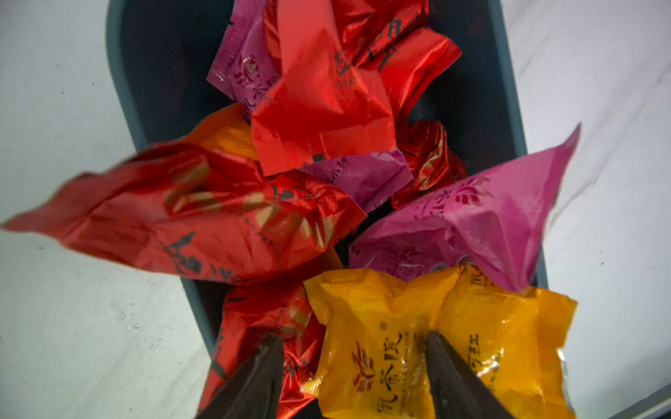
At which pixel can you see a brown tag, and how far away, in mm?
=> Brown tag not found
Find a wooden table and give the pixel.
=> Not in frame
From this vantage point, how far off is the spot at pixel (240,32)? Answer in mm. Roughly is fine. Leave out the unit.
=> 98
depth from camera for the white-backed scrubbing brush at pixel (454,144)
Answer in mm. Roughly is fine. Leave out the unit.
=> Not in this picture
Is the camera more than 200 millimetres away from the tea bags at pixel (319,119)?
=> No
